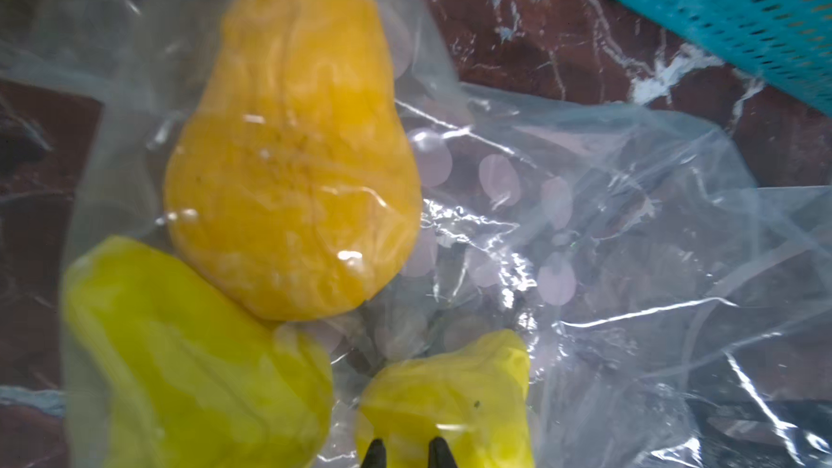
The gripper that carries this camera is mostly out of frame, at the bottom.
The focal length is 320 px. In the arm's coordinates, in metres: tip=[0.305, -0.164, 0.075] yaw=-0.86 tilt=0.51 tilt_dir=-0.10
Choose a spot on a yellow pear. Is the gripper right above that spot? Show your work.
Yellow pear: at (469, 405)
Where the gripper would land: (402, 442)
Offset right in the image: about 0.023 m
Offset up in the image: about 0.007 m
Image right, in the arm's axes = (cos(yaw), sin(yaw)) = (cos(-0.86), sin(-0.86)) = (0.652, -0.758)
Image up, in the arm's axes = (-sin(yaw), cos(yaw)) = (0.758, 0.652)
Move = offset right * image right + offset up * image up = 0.023 * (0.652, -0.758) + 0.007 * (0.758, 0.652) = (0.020, -0.013) m
Goal = tip + move = (0.305, -0.164) + (0.020, -0.013) = (0.325, -0.177) m
Length of the move = sqrt(0.020^2 + (-0.013)^2) = 0.024 m
Lined up (within 0.02 m)? 0.024 >= 0.02, so no
